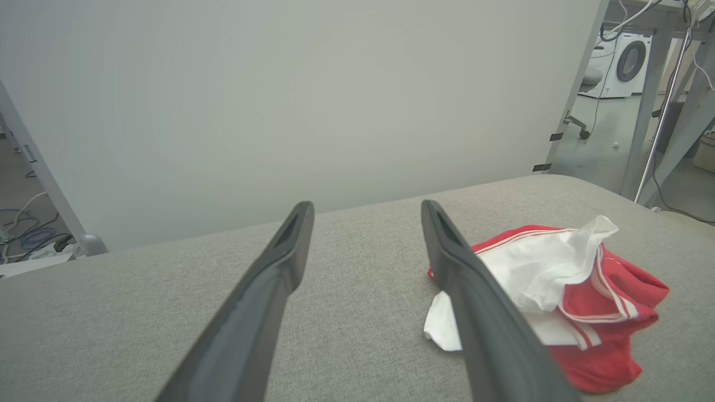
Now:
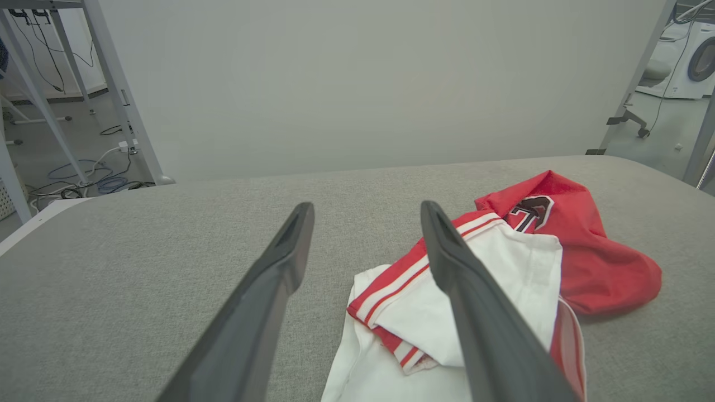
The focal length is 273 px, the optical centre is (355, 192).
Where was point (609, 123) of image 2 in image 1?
[551, 139]
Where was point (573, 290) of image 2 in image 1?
hidden
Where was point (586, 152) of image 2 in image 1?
[533, 168]
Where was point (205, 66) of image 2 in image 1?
[122, 113]
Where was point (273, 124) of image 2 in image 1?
[209, 168]
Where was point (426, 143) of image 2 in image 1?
[378, 174]
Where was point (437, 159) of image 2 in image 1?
[391, 188]
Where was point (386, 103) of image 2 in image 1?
[331, 137]
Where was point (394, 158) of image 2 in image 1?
[347, 191]
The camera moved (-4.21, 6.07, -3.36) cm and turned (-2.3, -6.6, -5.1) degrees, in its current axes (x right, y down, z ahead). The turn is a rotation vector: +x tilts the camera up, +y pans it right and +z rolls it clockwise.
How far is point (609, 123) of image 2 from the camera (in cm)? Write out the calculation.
In image 1: (551, 139)
Lens distortion: too large to triangulate
Estimated depth ≈ 69.9 cm
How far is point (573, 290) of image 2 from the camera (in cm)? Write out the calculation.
In image 1: hidden, so can't triangulate
Estimated depth ≈ 21.9 cm
